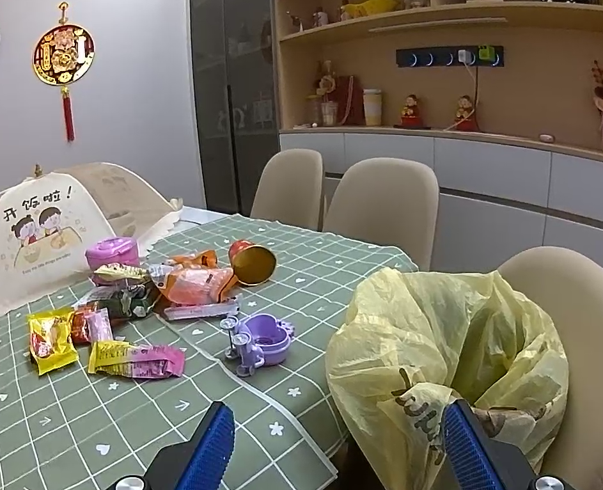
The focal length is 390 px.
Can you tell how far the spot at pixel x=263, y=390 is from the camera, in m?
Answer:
0.391 meters
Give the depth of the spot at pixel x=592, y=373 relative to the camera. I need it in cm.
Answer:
27.8 centimeters
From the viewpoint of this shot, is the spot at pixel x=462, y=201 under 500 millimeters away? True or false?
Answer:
false
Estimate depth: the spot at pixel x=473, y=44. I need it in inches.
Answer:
51.9 inches
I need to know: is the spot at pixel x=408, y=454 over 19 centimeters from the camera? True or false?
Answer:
true
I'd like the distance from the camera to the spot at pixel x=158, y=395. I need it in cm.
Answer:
38.8 centimeters
